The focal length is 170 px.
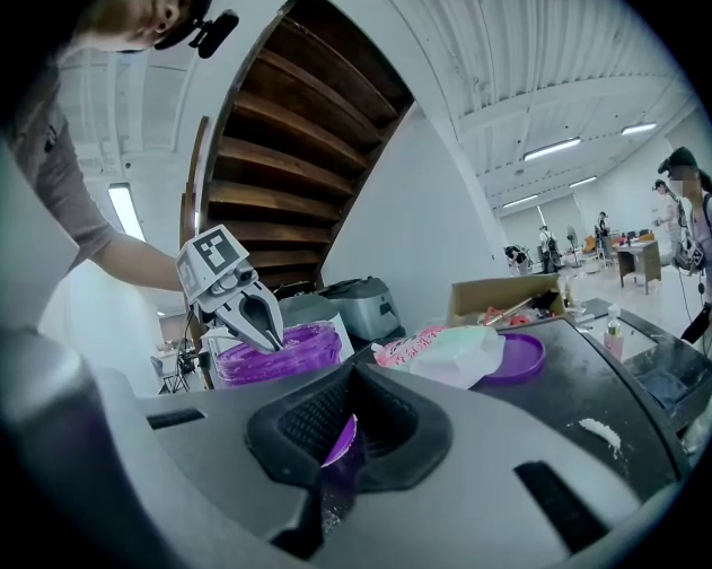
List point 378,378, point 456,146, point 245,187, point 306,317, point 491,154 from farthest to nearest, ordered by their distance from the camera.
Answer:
point 491,154
point 456,146
point 245,187
point 306,317
point 378,378

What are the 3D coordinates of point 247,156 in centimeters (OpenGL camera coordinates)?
(-64.3, 75.0, -75.8)

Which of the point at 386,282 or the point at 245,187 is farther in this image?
the point at 386,282

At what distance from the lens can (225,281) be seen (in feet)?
0.66

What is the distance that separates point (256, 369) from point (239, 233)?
131.6cm

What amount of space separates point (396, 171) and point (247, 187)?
1.19m

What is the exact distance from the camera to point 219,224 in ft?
3.21

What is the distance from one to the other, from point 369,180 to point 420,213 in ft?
1.97

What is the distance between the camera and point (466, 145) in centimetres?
175.4

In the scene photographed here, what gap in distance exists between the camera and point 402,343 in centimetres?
37.0

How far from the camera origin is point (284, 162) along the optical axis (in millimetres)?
959

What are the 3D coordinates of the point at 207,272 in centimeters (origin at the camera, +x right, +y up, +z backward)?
(-18.2, 1.4, -17.0)

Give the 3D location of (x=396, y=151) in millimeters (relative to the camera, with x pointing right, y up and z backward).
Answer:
(356, 1174, -1249)

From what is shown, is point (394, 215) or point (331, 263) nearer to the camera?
point (394, 215)

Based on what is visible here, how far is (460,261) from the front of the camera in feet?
3.79

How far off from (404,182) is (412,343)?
1399mm

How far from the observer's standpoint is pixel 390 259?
146.5cm

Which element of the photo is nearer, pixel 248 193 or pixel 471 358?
pixel 471 358

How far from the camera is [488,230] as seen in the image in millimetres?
1114

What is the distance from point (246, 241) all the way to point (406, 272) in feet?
4.33

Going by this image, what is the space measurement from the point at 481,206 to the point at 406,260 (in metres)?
0.84

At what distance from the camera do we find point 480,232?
1051mm

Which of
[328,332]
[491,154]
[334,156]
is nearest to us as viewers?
[328,332]
